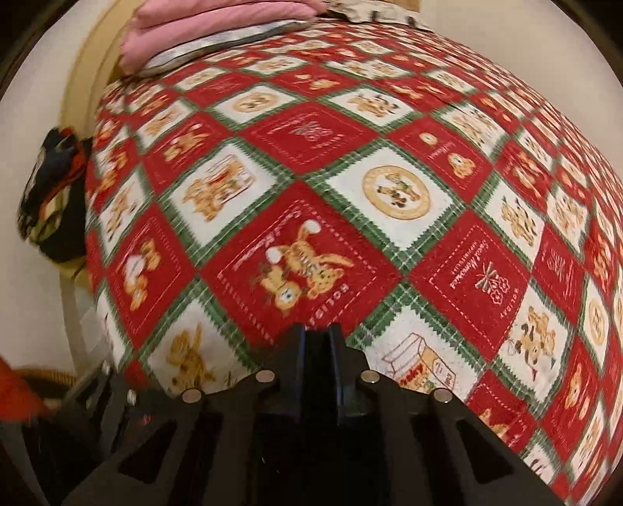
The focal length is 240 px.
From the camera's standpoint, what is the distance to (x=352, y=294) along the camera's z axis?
136 mm

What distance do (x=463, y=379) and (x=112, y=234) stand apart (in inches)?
12.91

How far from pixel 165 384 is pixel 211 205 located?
138mm

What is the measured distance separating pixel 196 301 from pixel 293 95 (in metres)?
0.241

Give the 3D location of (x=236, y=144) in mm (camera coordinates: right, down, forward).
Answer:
(-70, -112, 189)

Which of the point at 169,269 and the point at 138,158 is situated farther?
the point at 138,158

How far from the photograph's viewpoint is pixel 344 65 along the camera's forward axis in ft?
0.900

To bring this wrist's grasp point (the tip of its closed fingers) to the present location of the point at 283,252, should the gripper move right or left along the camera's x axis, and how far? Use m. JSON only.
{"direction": "left", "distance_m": 0.020}

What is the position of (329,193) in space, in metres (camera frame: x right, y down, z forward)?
(0.011, -0.052, 0.162)

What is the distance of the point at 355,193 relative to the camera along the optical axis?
16.2 cm

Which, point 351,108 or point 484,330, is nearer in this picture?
point 484,330

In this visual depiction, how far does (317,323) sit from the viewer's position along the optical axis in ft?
0.431

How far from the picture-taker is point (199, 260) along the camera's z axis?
0.152 m

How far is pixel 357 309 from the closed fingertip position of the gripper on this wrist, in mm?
27

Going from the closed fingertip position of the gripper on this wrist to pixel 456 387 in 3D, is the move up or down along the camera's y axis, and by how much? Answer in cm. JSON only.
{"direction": "down", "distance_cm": 3.6}

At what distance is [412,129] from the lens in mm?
198

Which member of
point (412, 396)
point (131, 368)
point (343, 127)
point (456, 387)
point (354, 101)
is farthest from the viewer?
point (354, 101)

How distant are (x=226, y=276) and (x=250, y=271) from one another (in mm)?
17

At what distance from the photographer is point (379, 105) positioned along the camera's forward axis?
0.215m

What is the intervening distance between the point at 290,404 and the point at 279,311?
7.1cm

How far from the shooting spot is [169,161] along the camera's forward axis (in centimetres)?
19.5

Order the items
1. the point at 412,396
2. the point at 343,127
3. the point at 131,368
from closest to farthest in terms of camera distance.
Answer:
1. the point at 412,396
2. the point at 131,368
3. the point at 343,127

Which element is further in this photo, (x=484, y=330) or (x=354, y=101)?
(x=354, y=101)

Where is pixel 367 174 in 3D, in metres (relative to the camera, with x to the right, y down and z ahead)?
(0.041, -0.071, 0.169)

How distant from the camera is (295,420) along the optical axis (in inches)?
2.48

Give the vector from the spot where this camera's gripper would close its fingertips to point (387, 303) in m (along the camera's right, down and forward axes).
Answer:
(0.042, -0.016, 0.005)

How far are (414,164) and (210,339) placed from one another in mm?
204
